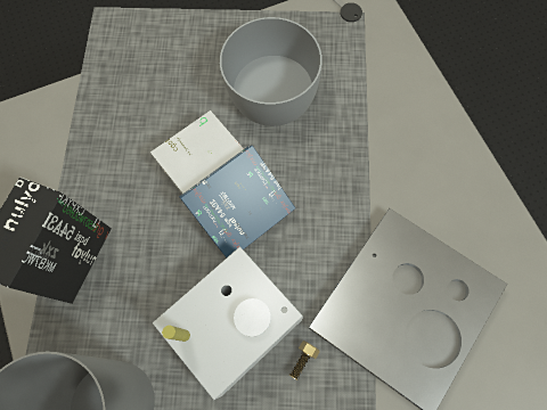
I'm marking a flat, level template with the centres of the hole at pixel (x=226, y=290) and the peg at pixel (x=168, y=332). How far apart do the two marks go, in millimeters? 50
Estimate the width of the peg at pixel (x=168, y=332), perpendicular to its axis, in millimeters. 10
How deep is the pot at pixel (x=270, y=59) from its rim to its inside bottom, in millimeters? 53
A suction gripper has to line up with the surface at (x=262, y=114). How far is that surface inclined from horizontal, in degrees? 85
